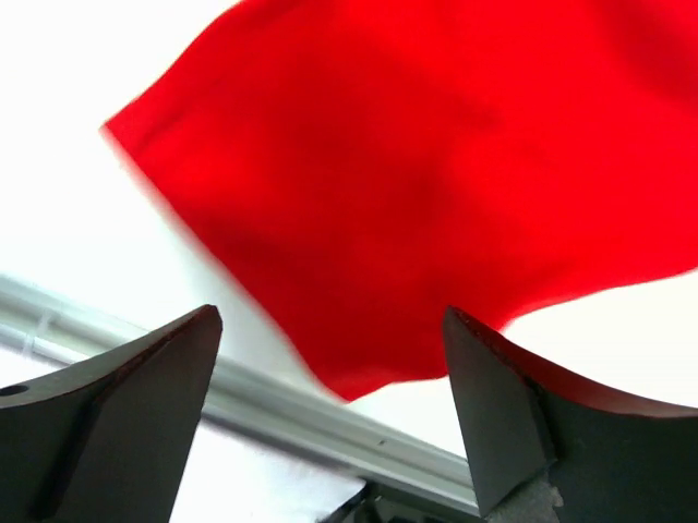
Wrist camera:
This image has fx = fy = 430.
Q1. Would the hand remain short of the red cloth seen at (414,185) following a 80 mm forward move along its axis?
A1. No

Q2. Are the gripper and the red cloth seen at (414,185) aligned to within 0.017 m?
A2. No

